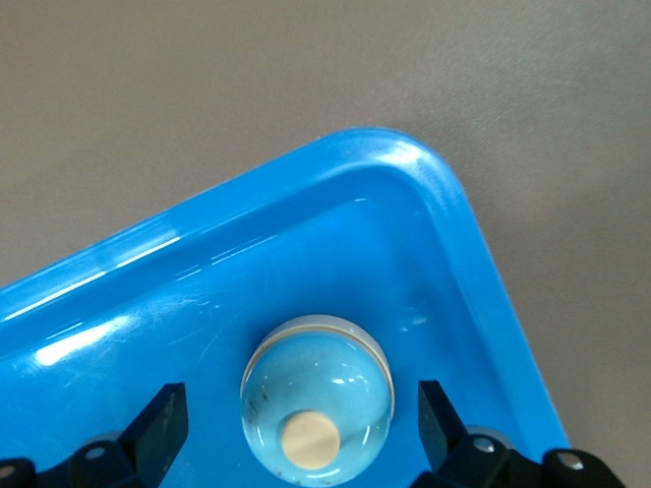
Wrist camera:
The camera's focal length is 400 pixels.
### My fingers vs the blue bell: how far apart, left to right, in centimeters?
0.7cm right

